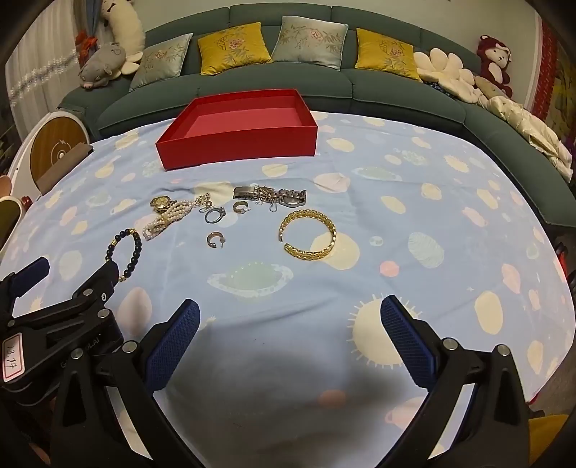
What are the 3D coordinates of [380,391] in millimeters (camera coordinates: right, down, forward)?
(68, 116, 122)

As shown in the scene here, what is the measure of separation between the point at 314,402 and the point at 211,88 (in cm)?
110.2

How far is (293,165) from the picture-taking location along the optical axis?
0.299 m

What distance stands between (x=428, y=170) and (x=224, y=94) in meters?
0.448

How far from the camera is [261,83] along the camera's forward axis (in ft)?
2.643

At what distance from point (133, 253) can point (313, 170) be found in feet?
0.812

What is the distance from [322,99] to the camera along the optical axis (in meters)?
0.833

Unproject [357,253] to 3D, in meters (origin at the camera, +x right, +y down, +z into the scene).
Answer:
(0.066, 0.019, 0.204)

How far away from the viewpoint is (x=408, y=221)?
9.10 inches

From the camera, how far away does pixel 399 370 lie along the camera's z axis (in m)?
0.132

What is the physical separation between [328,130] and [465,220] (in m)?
0.282

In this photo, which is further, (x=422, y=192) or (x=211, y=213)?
(x=422, y=192)

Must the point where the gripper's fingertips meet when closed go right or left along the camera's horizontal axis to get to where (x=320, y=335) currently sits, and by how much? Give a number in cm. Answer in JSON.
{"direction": "right", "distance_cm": 2.3}

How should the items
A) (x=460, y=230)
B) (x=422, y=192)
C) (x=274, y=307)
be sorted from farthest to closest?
(x=422, y=192) → (x=460, y=230) → (x=274, y=307)

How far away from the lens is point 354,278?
0.187 meters

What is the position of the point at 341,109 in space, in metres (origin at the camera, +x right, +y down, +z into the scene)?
(0.245, -0.568, 0.878)

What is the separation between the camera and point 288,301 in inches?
6.85

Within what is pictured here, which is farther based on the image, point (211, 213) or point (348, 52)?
point (348, 52)

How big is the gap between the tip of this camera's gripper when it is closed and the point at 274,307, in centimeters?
4.8

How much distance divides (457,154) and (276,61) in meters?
1.159

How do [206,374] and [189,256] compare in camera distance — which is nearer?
[206,374]

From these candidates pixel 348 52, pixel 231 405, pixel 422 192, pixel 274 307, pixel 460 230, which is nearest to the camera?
pixel 231 405

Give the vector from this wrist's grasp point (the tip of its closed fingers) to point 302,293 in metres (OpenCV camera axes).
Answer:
(0.011, 0.013, 0.049)

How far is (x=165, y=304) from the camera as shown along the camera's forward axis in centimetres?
16.7

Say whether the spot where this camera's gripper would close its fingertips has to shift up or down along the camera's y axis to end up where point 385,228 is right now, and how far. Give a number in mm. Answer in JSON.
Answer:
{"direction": "up", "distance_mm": 42}

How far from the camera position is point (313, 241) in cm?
21.4

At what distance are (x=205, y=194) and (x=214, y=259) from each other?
3.98 inches
